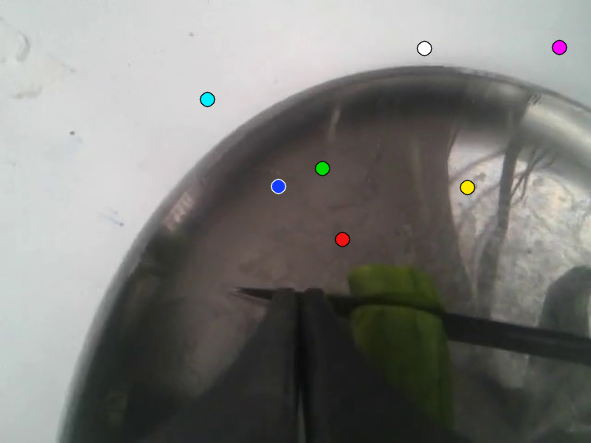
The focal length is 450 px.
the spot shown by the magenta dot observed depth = 22.5 cm
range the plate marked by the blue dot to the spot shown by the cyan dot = 4.1 cm
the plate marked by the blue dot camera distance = 16.0 cm
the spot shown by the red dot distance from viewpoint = 15.9 cm
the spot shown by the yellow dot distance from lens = 18.0 cm
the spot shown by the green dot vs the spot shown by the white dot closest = The spot shown by the green dot
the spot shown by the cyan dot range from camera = 16.7 cm
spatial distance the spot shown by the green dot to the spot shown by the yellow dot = 6.0 cm
